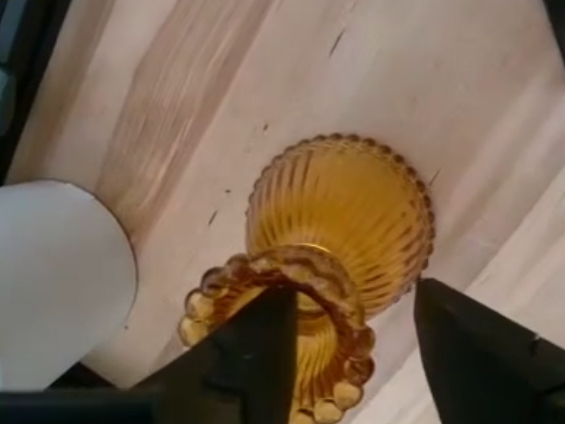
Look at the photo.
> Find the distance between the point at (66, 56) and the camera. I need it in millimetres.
184
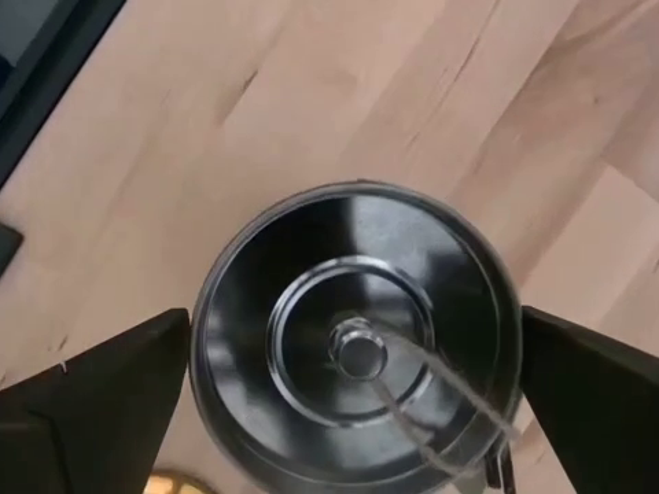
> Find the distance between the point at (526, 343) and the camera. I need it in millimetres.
103
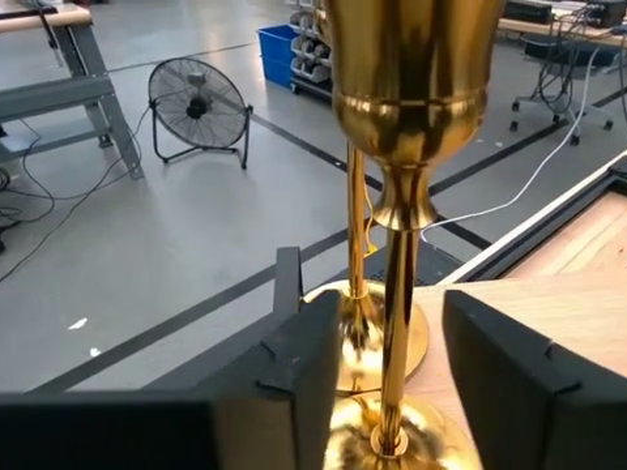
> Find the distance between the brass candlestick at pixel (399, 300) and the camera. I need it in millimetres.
87
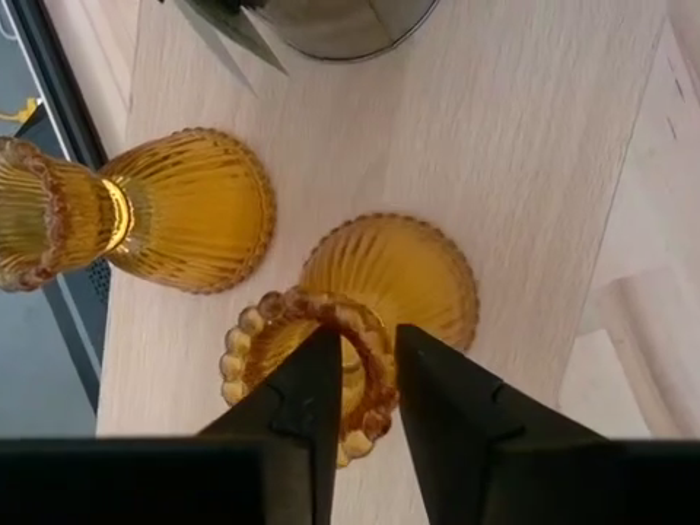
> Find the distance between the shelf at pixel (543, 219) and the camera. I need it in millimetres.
165
